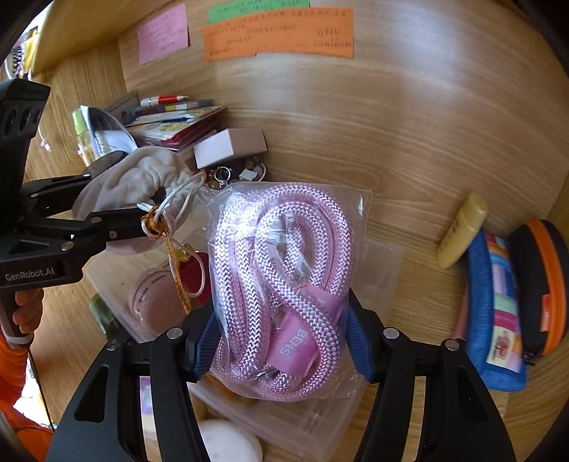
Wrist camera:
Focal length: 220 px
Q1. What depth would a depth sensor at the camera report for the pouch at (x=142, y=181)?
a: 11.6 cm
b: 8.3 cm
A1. a: 11.6 cm

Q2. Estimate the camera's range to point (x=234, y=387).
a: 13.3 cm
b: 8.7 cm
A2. b: 8.7 cm

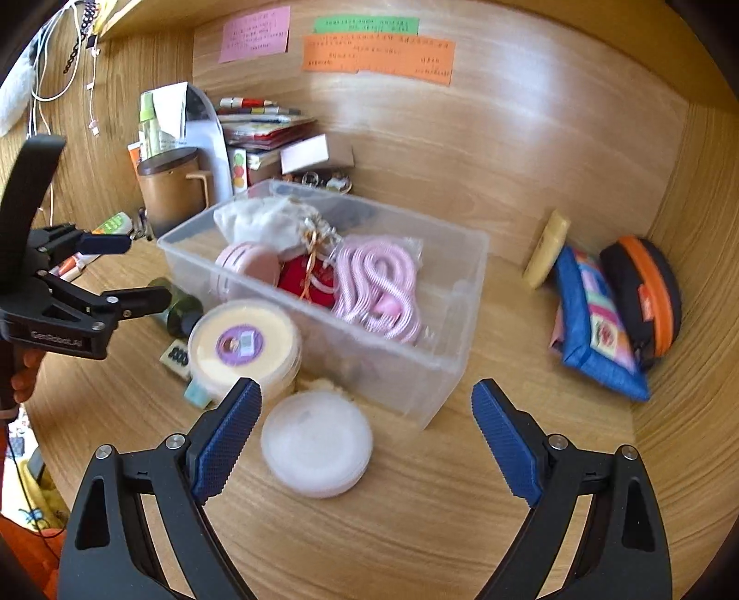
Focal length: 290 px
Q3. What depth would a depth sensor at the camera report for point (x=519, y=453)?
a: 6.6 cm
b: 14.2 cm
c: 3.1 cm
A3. a: 6.6 cm

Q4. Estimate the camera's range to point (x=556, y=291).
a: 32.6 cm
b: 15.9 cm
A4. a: 32.6 cm

